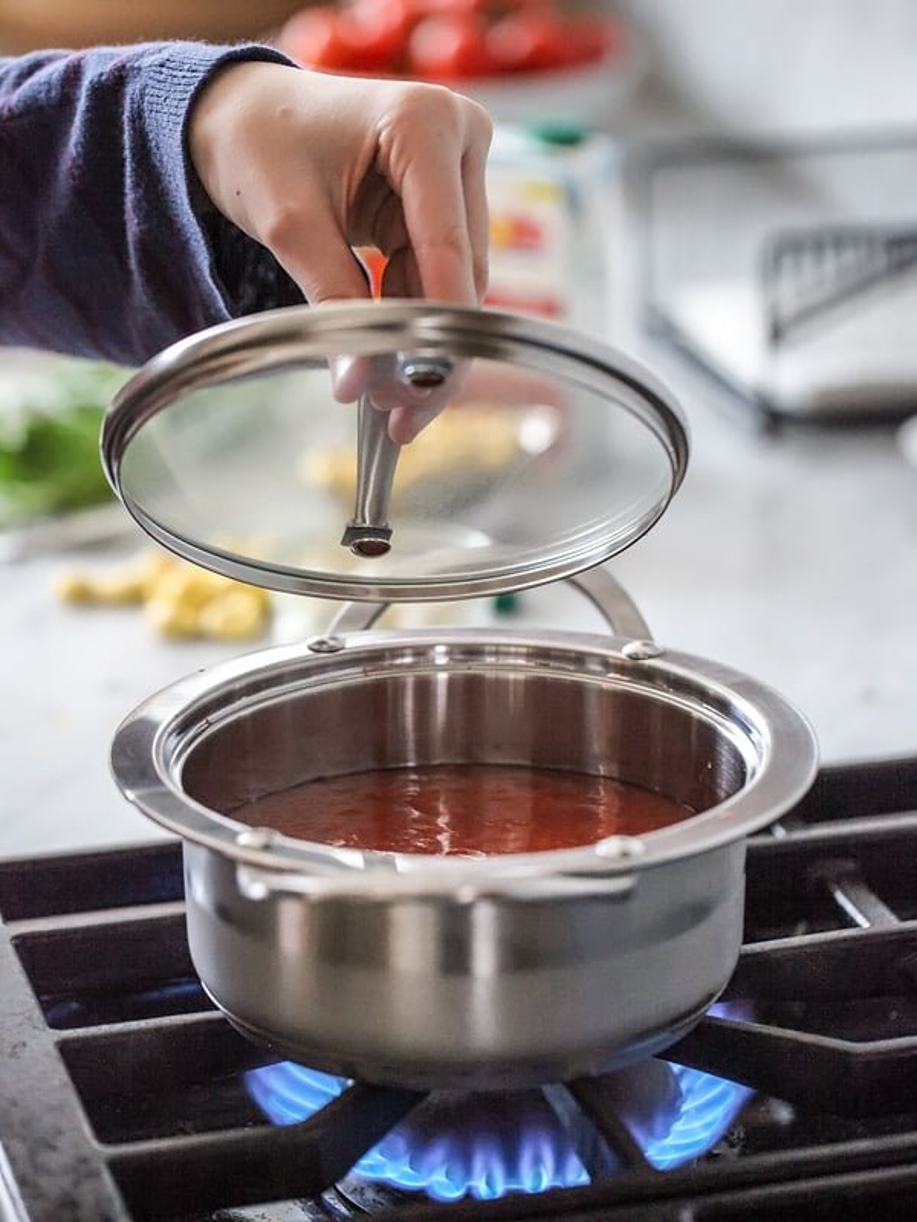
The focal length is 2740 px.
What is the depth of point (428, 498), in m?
0.863
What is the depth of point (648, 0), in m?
2.675
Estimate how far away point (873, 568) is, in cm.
141.6
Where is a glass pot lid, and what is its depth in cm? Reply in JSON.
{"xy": [369, 498], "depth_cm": 83.4}
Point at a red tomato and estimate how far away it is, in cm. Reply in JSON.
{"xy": [450, 48], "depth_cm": 195.5}
